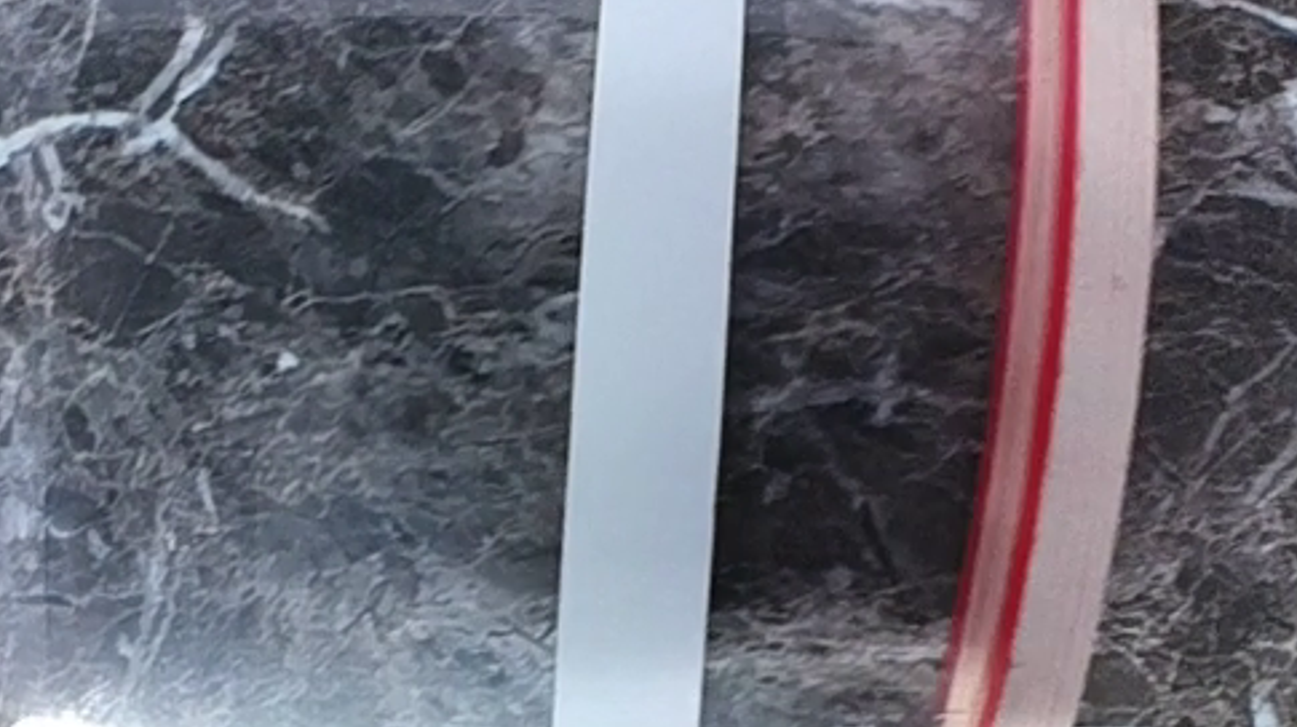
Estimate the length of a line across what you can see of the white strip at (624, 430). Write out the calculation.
Real size ≈ 2.6 cm
Edge pixels: (573, 427), (717, 437)
Apparent size = sqrt((717 - 573)^2 + (437 - 427)^2) = 144 px
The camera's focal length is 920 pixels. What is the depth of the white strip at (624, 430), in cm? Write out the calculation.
Distance = focal length * real size / apparent size = 920 * 2.6 / 144 = 16.6 cm
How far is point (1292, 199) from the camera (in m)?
0.15
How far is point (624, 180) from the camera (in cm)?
16.0
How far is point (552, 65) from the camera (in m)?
0.16
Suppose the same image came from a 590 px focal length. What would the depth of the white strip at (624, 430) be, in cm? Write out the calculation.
Distance = focal length * real size / apparent size = 590 * 2.6 / 144 = 10.7 cm
